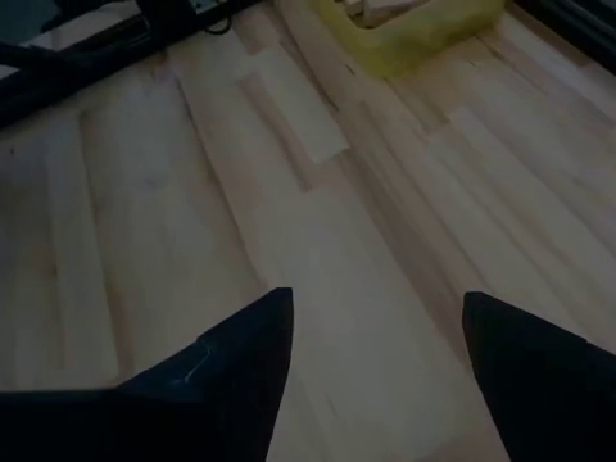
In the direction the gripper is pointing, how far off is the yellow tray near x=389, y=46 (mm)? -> 364 mm
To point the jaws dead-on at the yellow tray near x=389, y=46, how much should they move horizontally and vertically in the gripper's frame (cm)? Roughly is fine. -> 3 cm right and 8 cm up
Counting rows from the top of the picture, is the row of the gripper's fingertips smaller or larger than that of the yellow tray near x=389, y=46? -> larger
